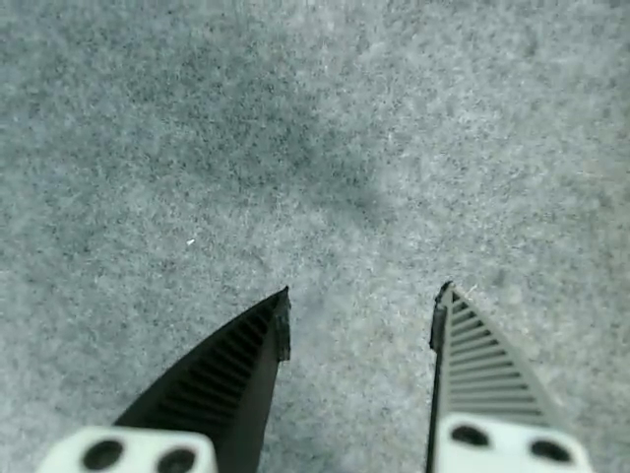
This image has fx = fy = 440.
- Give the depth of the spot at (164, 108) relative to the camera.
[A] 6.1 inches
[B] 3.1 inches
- [A]
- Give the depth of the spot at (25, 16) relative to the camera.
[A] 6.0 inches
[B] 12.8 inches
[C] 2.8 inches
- [A]
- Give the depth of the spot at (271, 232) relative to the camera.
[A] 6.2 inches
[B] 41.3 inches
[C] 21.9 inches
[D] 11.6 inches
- [A]
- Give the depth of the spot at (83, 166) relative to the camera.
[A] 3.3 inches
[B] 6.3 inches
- [B]
